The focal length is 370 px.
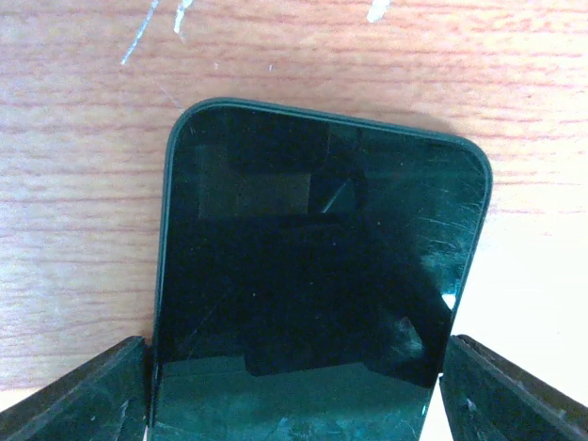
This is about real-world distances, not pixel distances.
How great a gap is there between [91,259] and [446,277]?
0.287 feet

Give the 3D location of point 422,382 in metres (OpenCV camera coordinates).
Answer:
(0.034, 0.043, 0.097)

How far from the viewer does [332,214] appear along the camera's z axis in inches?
3.35

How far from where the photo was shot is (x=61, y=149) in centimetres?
8.2

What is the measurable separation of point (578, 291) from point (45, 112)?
138 millimetres

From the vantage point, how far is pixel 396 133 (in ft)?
0.27

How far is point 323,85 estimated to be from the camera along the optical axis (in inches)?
3.20

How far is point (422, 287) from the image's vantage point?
9.1 centimetres

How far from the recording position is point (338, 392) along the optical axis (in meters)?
0.10

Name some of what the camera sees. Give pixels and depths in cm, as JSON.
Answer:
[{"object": "dark phone", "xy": [318, 260], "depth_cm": 8.7}]

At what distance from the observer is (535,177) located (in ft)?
0.29

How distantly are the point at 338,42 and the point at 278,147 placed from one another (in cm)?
2.6

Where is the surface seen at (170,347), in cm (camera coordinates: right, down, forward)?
(-3.1, 3.2, 9.1)

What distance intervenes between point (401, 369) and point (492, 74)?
2.93 inches

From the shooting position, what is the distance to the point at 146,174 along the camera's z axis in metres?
0.09
